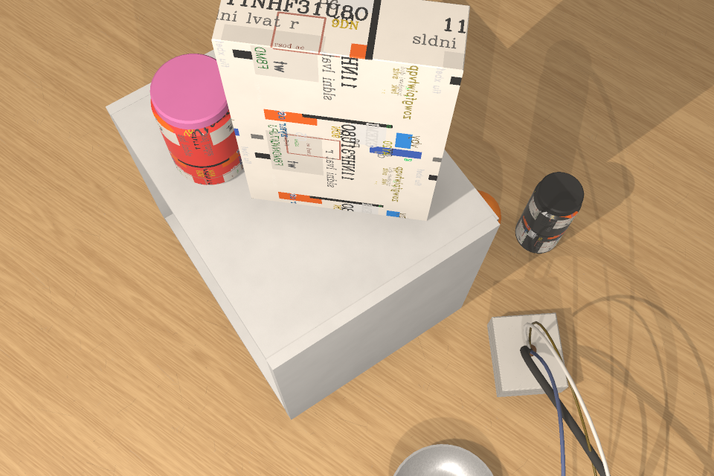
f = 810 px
Q1. For this photo, is the box seen at (342,98) or the jar seen at (549,212) closer to the camera?
A1. The box, by the look of it.

Q2. Need depth of pixel (303,394) from the camera.
A2. About 99.6 centimetres.

Q3. Range to pixel (561,228)?
A3. That's 109.2 centimetres.

Q4. Tell me whether pixel (154,314) is closer to the camera than pixel (241,120). True or false?
A4. false

Q5. Find the depth of pixel (224,306).
A5. The depth is 113.2 centimetres.

